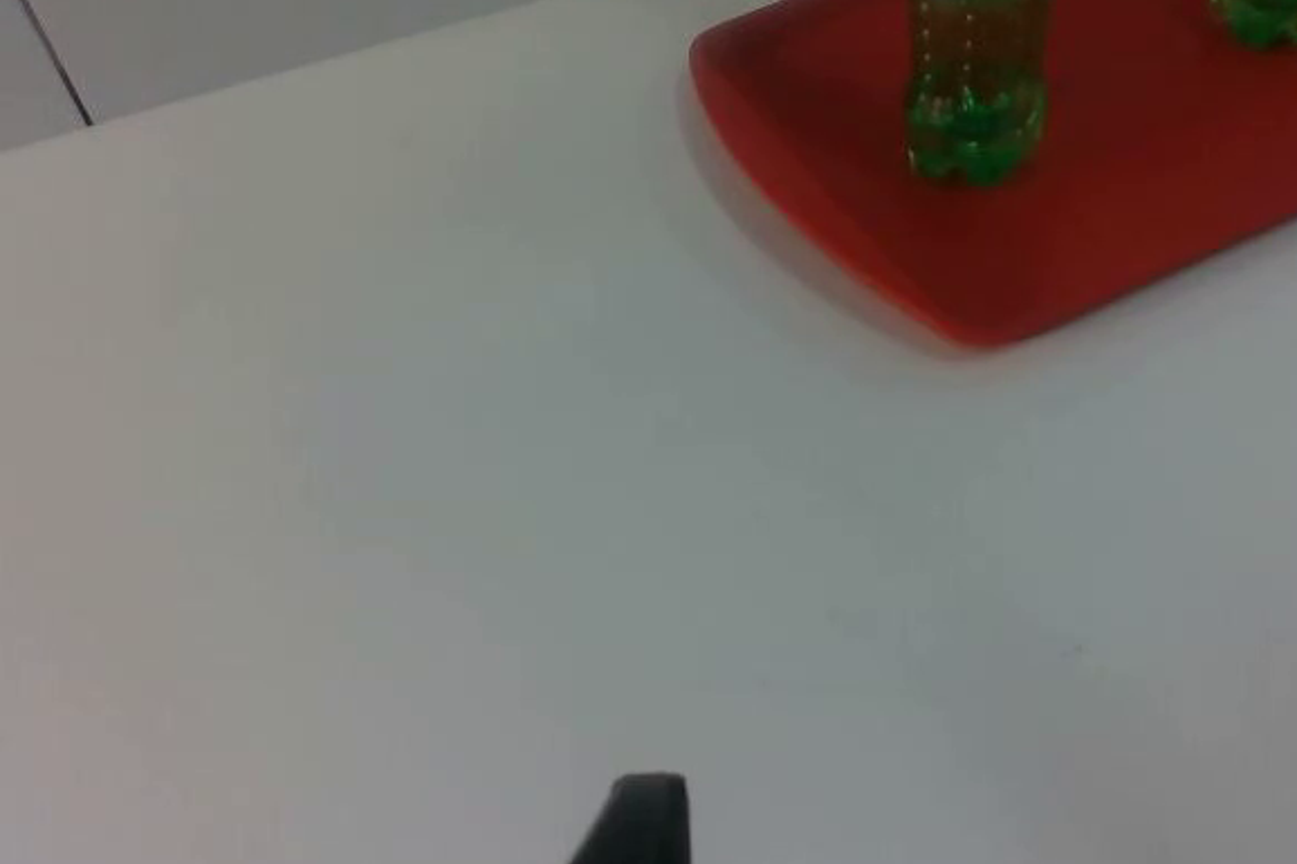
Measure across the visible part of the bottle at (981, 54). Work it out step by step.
True span ≈ 5.3 cm
Opposite edges: (915, 53), (1042, 55)
Span in the image = sqrt((1042 - 915)^2 + (55 - 53)^2) = 127 px
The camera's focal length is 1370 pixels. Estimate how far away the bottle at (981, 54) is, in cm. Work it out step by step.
Depth = focal length * true span / span in the image = 1370 * 5.3 / 127 = 57.2 cm
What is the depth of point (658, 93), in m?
0.680
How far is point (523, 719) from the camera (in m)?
0.460
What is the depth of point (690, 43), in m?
0.707
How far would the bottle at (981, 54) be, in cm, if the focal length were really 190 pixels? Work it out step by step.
Depth = focal length * true span / span in the image = 190 * 5.3 / 127 = 7.9 cm
